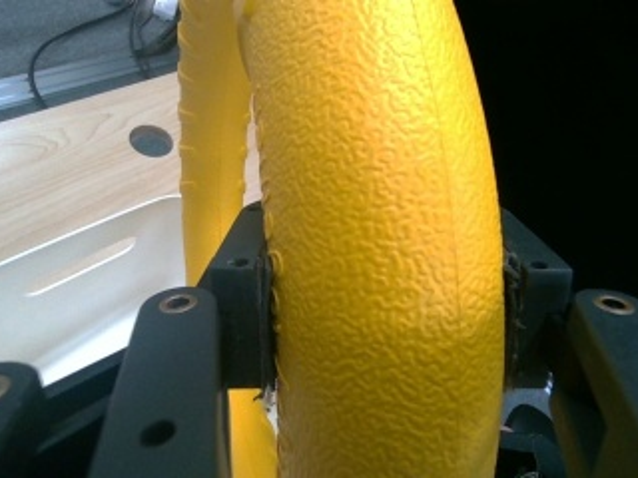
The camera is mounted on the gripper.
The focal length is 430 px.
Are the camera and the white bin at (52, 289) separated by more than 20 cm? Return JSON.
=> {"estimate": true}
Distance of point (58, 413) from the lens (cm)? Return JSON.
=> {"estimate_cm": 6.6}
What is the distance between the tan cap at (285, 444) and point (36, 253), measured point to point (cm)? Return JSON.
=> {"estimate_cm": null}
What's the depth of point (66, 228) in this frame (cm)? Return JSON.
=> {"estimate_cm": 43.7}
